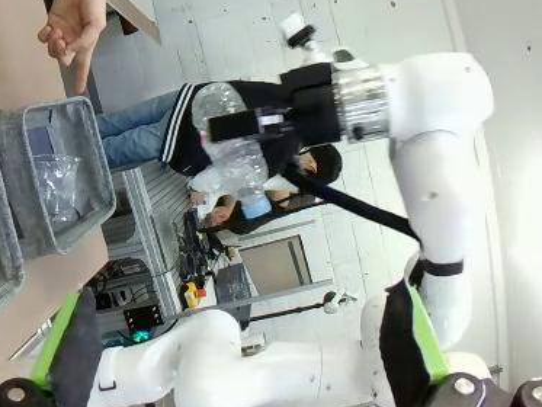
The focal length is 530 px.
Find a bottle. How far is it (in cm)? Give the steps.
Location: (240, 164)
Edge pixels: (211, 159), (254, 141)
Apparent size = √((254 − 211)² + (159 − 141)²) = 47 px
Physical size ≈ 5.2 cm
Depth = focal length × physical size ÷ apparent size = 530 × 5.2 ÷ 47 = 58.6 cm
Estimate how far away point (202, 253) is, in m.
2.70
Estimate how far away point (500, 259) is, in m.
3.40
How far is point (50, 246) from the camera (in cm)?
71.3
